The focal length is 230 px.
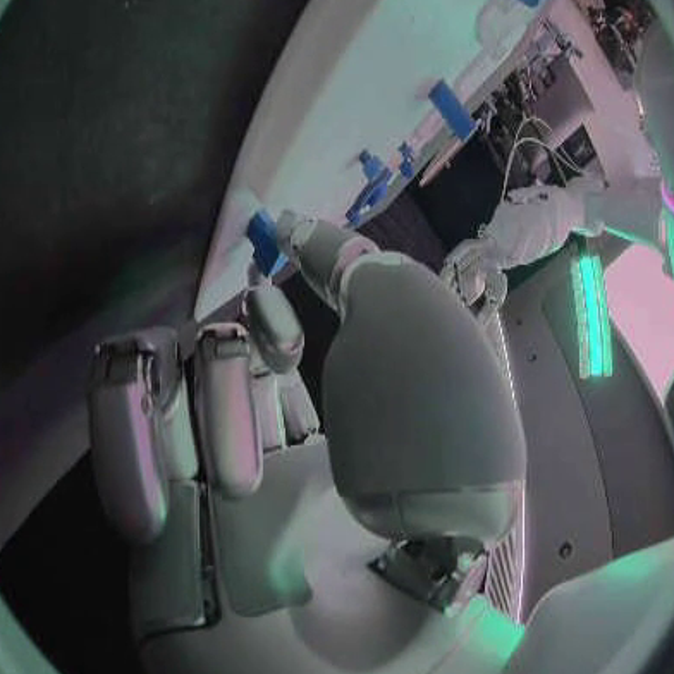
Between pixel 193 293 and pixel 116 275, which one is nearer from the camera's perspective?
pixel 116 275

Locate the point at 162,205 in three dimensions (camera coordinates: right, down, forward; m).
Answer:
(-0.064, -0.038, 0.066)

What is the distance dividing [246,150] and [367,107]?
5.6 centimetres

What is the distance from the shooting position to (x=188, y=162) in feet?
0.202

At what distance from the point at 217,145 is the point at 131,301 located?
75 mm

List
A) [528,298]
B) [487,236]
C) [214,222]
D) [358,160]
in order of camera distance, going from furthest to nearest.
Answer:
[528,298]
[487,236]
[358,160]
[214,222]

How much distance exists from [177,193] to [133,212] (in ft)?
0.060

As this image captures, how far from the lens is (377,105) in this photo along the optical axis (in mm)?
89

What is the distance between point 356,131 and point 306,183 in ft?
0.110

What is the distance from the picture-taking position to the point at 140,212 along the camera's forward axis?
5.8 centimetres

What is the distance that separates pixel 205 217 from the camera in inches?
3.68

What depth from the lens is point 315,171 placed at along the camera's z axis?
104mm

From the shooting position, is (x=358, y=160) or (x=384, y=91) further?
(x=358, y=160)

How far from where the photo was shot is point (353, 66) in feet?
0.179

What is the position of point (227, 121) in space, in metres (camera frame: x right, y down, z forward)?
(-0.038, -0.059, 0.061)

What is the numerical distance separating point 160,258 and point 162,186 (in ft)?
0.121

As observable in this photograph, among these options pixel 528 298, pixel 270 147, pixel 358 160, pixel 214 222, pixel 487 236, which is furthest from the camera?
pixel 528 298

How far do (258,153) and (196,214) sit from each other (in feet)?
0.123

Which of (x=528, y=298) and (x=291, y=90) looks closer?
(x=291, y=90)

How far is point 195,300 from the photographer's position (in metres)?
0.151

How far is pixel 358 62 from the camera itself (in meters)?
0.054

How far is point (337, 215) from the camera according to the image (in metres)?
0.268

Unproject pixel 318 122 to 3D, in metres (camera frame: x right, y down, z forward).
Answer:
(-0.006, -0.061, 0.069)
